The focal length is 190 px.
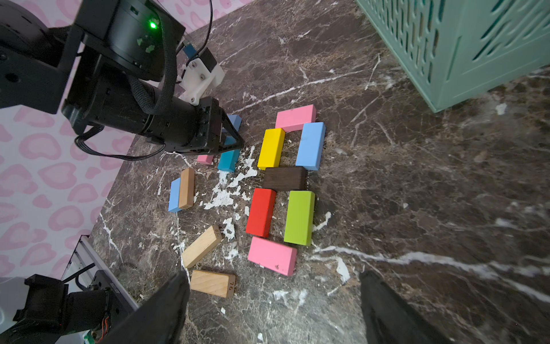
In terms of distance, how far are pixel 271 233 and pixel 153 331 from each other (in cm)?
20.0

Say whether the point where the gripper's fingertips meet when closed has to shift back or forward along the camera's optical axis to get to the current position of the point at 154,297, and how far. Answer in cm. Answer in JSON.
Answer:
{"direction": "back", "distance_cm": 2.0}

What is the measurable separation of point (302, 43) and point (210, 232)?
1.150 ft

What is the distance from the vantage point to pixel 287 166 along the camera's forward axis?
0.939 ft

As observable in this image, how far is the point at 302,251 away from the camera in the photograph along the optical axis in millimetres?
235

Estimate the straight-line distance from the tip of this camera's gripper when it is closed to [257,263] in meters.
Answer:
0.161

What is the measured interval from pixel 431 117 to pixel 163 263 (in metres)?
0.459

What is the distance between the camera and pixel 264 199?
0.885 feet

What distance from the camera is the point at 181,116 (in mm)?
240

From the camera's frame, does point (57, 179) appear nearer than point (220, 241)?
No

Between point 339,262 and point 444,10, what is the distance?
0.717 ft

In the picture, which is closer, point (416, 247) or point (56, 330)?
point (416, 247)

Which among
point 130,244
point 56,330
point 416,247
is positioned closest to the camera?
point 416,247

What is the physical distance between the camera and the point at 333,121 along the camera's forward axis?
269mm

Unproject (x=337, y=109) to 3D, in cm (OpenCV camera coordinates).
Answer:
(9.2, -8.4, 27.3)

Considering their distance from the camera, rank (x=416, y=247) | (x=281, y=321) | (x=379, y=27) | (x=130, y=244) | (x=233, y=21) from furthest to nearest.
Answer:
1. (x=233, y=21)
2. (x=130, y=244)
3. (x=379, y=27)
4. (x=281, y=321)
5. (x=416, y=247)

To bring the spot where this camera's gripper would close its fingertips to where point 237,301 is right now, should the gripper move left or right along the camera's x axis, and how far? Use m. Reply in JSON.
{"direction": "left", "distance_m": 0.049}

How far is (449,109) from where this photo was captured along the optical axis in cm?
20.3

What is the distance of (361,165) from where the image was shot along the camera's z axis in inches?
9.10

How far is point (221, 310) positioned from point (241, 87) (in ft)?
1.240

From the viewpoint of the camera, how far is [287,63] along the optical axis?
14.19 inches

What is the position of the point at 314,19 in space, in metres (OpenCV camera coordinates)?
(0.079, -0.268, 0.360)

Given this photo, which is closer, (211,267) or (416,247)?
(416,247)

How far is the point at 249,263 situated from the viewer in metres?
0.267

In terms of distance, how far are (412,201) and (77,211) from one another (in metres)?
0.832

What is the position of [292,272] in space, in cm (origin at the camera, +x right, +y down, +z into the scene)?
(2.3, 11.1, 22.9)

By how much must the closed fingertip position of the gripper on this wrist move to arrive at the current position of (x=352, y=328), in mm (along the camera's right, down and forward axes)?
(77, 90, 91)
